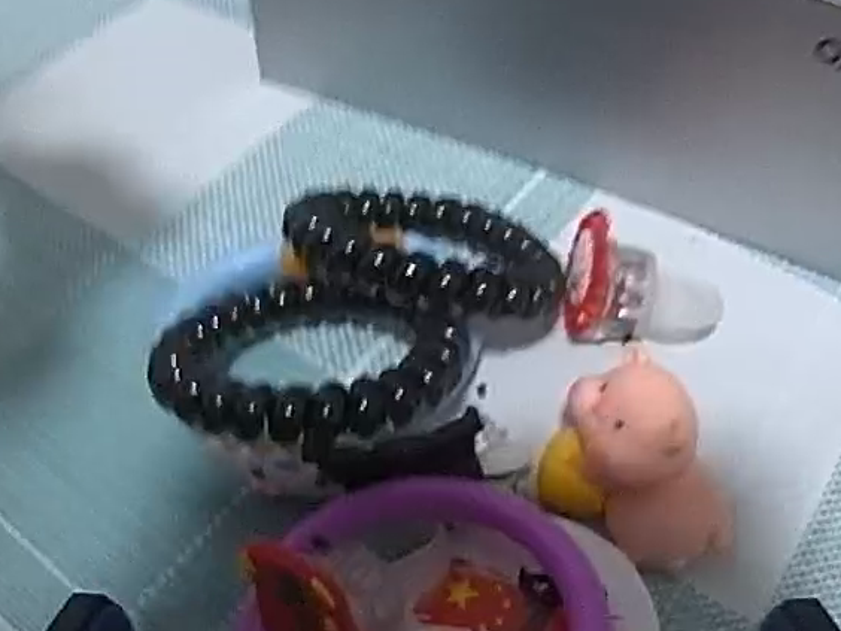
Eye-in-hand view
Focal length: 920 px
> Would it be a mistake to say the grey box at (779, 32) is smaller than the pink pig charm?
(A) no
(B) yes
(B)
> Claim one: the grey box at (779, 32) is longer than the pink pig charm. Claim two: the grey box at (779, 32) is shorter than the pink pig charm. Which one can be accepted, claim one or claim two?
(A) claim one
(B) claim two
(A)
